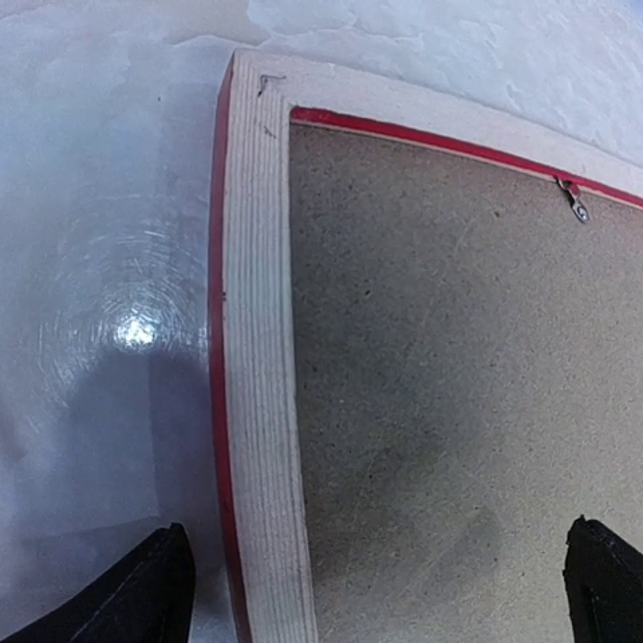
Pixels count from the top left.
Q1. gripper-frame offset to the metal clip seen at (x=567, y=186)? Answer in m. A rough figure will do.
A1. 0.08 to the right, 0.06 up and 0.11 forward

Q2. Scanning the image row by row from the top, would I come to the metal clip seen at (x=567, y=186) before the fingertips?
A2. yes

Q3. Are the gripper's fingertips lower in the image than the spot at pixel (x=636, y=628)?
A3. no

